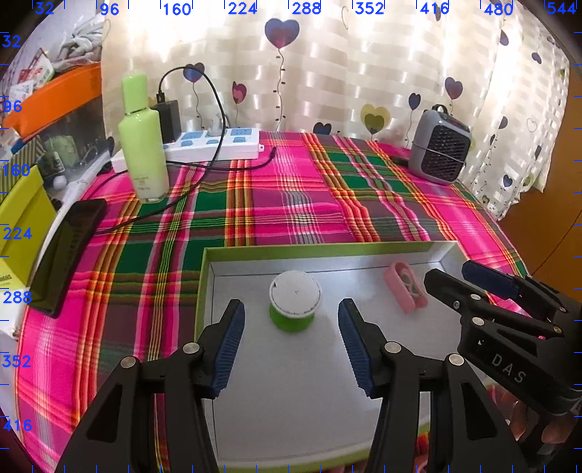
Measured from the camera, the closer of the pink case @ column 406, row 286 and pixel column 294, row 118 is the pink case @ column 406, row 286.
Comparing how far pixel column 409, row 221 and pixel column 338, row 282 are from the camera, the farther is pixel column 409, row 221.
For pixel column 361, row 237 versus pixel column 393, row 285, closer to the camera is pixel column 393, row 285.
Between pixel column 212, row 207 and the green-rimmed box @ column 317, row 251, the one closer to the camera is the green-rimmed box @ column 317, row 251.
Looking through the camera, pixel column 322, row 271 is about 18.9 centimeters away.
